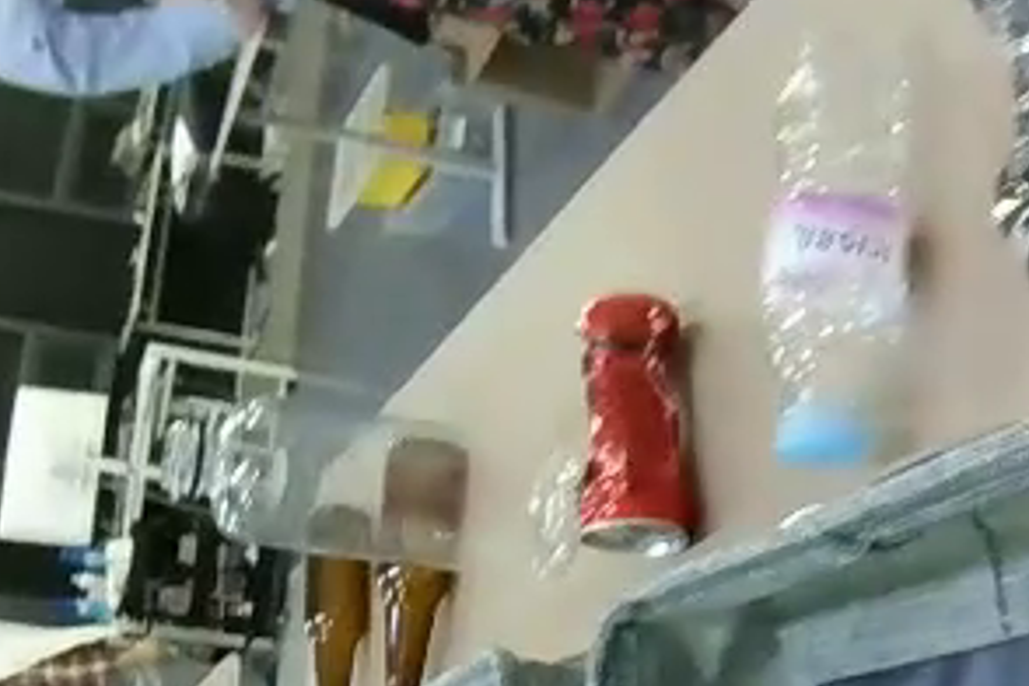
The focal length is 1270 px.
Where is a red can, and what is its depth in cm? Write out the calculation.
Pixel: (638, 484)
Edge pixels: (638, 295), (638, 551)
Apparent size = 551 - 295 = 256 px
Actual size ≈ 12.2 cm
Distance from the camera = focal length * actual size / apparent size = 1270 * 12.2 / 256 = 60.5 cm
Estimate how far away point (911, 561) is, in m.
0.395
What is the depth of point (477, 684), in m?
0.601
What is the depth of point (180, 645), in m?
5.350
